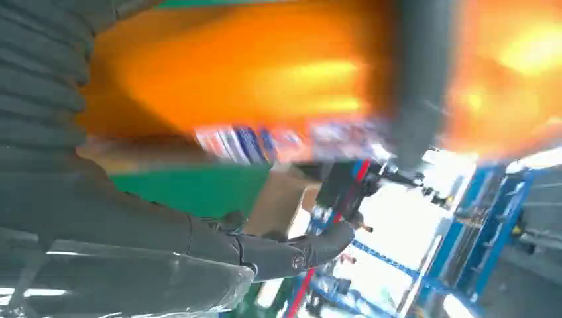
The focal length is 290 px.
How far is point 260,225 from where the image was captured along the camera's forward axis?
0.79 meters

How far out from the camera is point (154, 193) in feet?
1.37

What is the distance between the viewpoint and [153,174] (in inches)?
15.81

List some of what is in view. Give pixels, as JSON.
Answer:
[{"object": "bottle", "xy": [239, 73]}]

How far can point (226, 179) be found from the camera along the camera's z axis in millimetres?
603

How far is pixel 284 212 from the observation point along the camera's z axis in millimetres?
767
